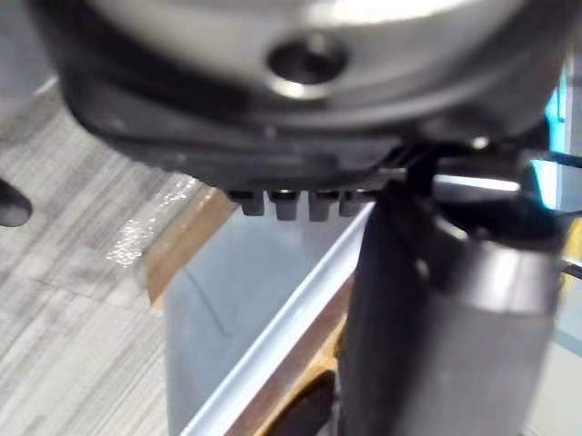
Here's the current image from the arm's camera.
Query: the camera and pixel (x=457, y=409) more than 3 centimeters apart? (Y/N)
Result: Y
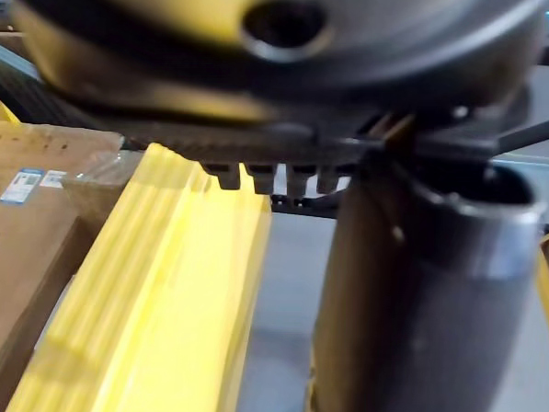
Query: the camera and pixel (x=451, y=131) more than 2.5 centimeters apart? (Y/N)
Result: Y
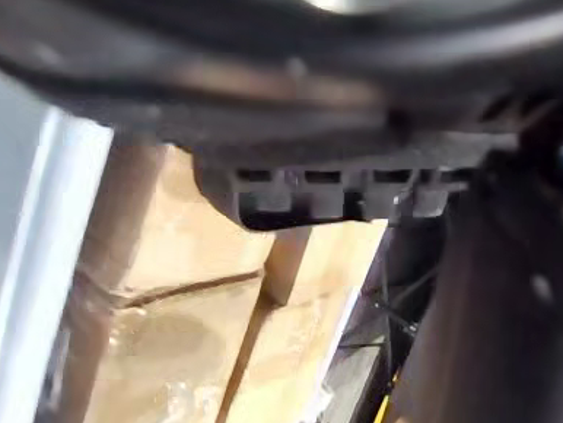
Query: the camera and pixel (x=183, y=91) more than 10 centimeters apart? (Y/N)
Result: N
